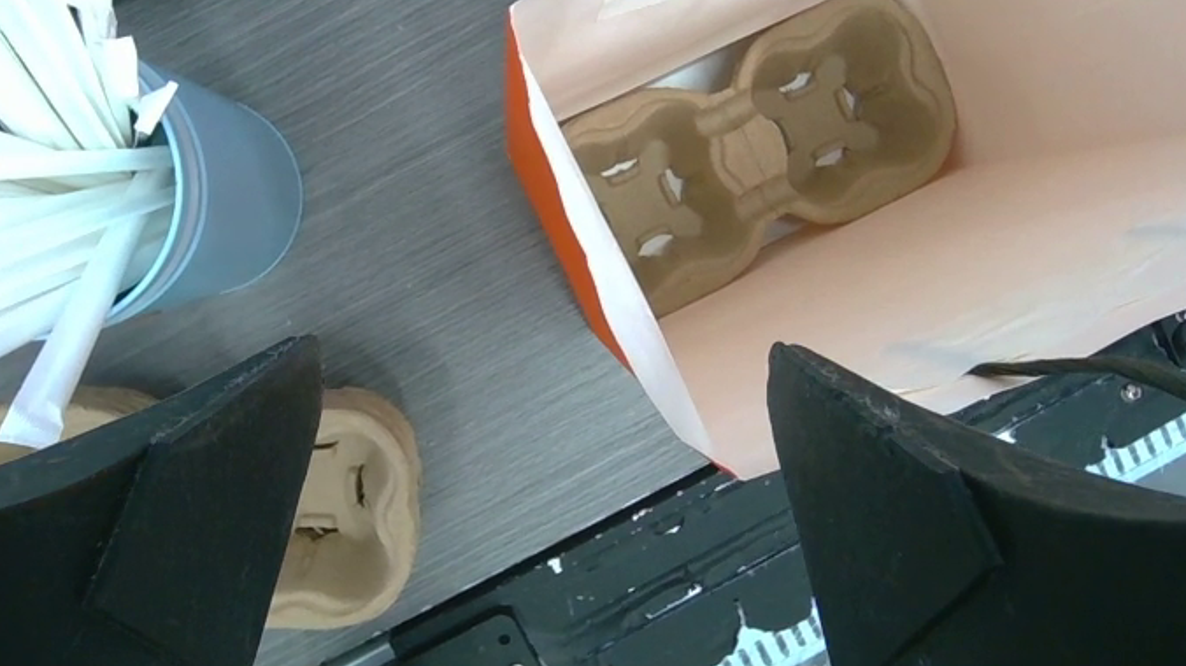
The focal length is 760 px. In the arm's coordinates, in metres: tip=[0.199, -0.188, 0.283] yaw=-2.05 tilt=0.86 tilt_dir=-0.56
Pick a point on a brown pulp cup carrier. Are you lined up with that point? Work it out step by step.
Brown pulp cup carrier: at (821, 135)
Going straight down, the gripper lands at: (506, 287)
Offset right in the image: about 0.176 m
Offset up in the image: about 0.086 m
Image right, in the arm's axes = (cos(yaw), sin(yaw)) = (cos(-2.05), sin(-2.05)) = (-0.461, -0.887)
Image up, in the arm's axes = (-sin(yaw), cos(yaw)) = (0.887, -0.461)
Move = offset right * image right + offset up * image up = 0.176 * (-0.461, -0.887) + 0.086 * (0.887, -0.461) = (-0.005, -0.196) m
Goal = tip + move = (0.199, -0.188) + (-0.005, -0.196) = (0.194, -0.384) m
Distance to move = sqrt((-0.005)^2 + (-0.196)^2) = 0.196 m
Lined up (within 0.02 m)? 0.196 >= 0.02, so no
